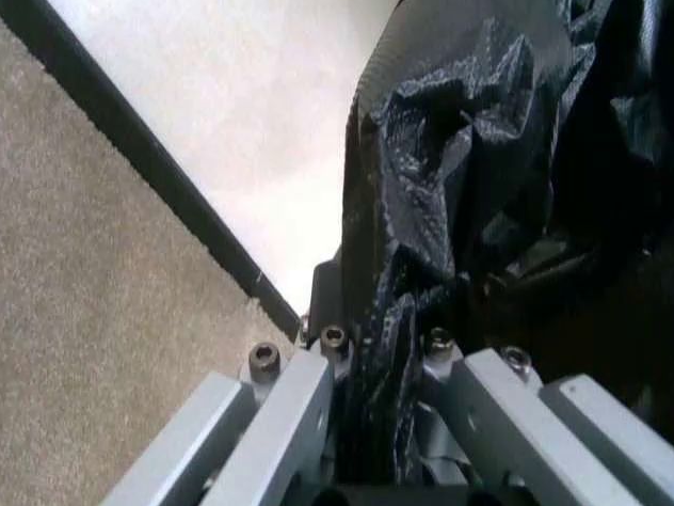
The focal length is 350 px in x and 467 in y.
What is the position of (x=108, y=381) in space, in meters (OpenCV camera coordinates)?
(-0.254, 0.107, 0.377)

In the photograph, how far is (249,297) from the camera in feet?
2.07

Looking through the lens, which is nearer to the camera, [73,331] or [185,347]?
[73,331]

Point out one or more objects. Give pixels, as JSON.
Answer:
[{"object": "garbage bag", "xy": [477, 158]}]

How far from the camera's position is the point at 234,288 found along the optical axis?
23.60 inches

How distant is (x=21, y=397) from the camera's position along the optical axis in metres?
0.30

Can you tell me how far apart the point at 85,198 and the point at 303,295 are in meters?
0.36

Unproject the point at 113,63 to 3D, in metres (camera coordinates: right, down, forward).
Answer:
(-0.239, -0.152, 0.364)

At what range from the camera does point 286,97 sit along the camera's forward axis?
1.253ft

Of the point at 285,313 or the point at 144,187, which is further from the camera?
the point at 285,313

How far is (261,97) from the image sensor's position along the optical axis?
384 millimetres

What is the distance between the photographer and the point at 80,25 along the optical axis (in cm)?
33.9

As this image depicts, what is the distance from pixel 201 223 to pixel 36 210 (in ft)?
0.67

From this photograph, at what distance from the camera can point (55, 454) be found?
0.32 meters

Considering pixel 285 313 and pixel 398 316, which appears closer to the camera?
pixel 398 316

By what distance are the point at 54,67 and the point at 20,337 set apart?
0.21m

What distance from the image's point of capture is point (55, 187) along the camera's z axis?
14.05 inches
